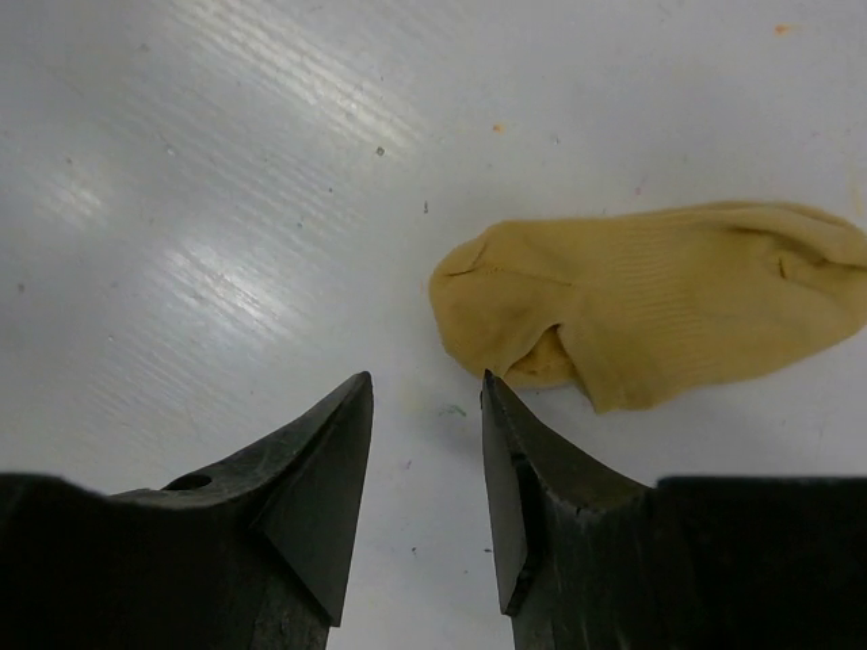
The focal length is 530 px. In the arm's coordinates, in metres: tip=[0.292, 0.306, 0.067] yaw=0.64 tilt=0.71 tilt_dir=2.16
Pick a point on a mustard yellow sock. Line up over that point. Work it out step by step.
Mustard yellow sock: pixel (642, 308)
Going straight down, the gripper lands at: (425, 345)
Offset right in the picture ≈ 0.081 m
Offset up in the picture ≈ 0.016 m
Picture right, in the arm's axes = (cos(yaw), sin(yaw)) = (cos(0.64), sin(0.64)) = (0.802, 0.597)
Picture up, in the arm's axes = (-sin(yaw), cos(yaw)) = (-0.597, 0.802)
Move = offset right × picture right + offset up × picture up = 0.081 × (0.802, 0.597) + 0.016 × (-0.597, 0.802) = (0.055, 0.061) m
Goal = tip + move = (0.292, 0.306) + (0.055, 0.061) = (0.347, 0.367) m
Length of the move = √(0.055² + 0.061²) = 0.082 m
Already lined up (within 0.02 m)? 0.082 ≥ 0.02, so no
